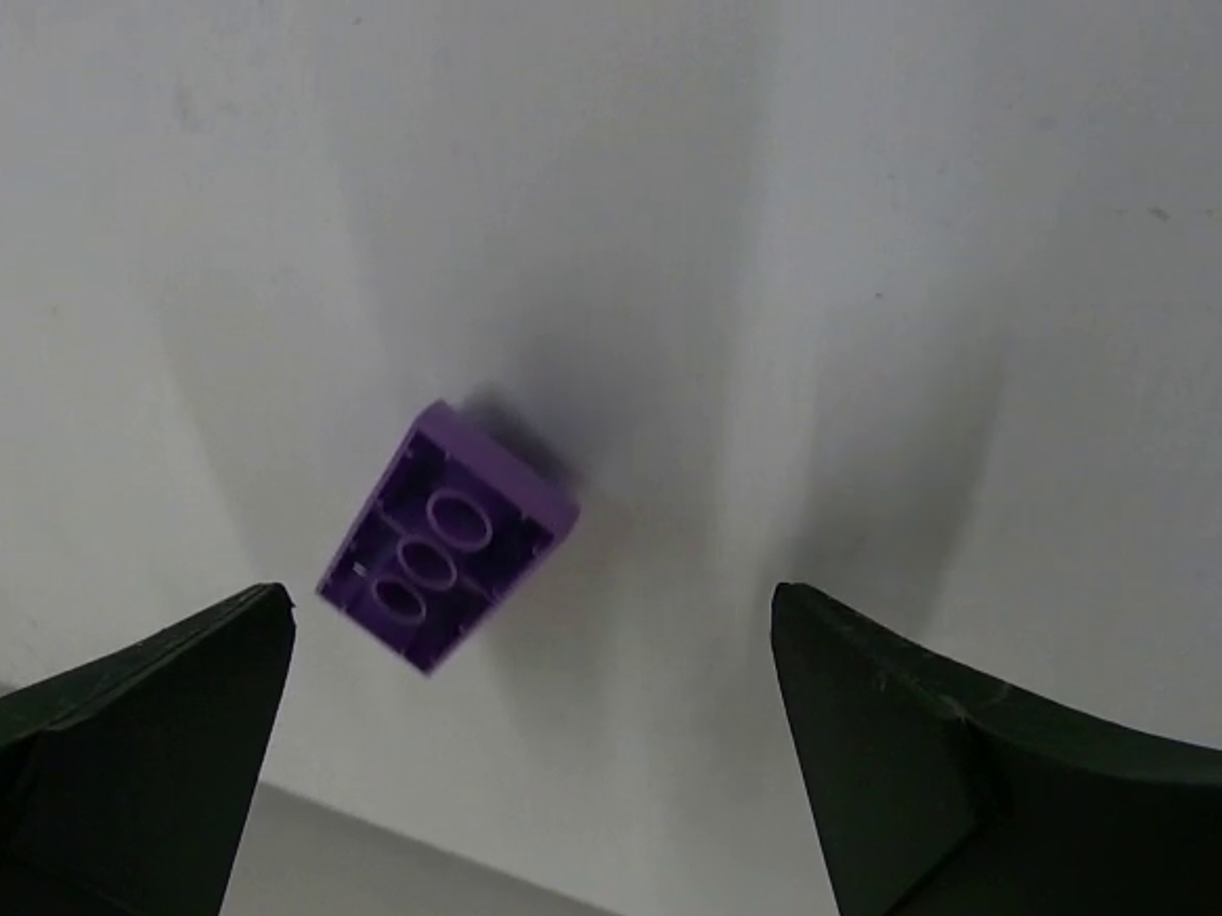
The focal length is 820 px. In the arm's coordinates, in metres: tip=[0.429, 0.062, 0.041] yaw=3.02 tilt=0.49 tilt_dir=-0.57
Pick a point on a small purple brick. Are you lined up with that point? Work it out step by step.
Small purple brick: at (460, 518)
Where the gripper would land: (576, 530)
Gap right in the picture ≈ -0.014 m
Gap up in the picture ≈ 0.013 m
Picture right, in the arm's axes = (cos(yaw), sin(yaw)) = (cos(3.02), sin(3.02)) = (-0.993, 0.121)
Picture up, in the arm's axes = (-sin(yaw), cos(yaw)) = (-0.121, -0.993)
Move = gap right * picture right + gap up * picture up = -0.014 * (-0.993, 0.121) + 0.013 * (-0.121, -0.993) = (0.012, -0.015) m
New position = tip + move = (0.429, 0.062) + (0.012, -0.015) = (0.441, 0.047) m
Length of the move = sqrt(0.012^2 + (-0.015)^2) = 0.019 m
Lined up (within 0.02 m)? 0.019 < 0.02, so yes
